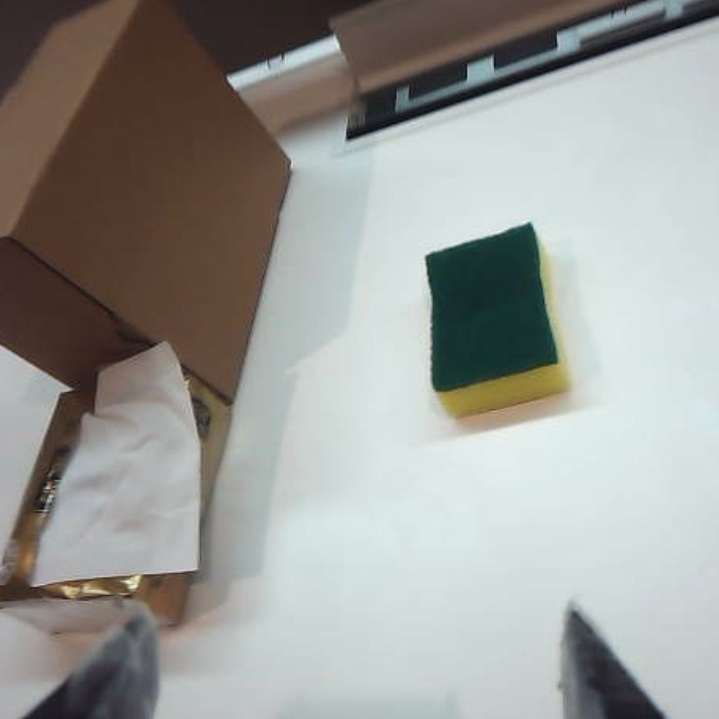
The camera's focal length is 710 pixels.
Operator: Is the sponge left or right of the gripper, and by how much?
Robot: right by 0.039 metres
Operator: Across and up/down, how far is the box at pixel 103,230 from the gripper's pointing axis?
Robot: left by 0.178 metres; down by 0.075 metres
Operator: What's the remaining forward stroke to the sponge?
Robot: 0.260 metres
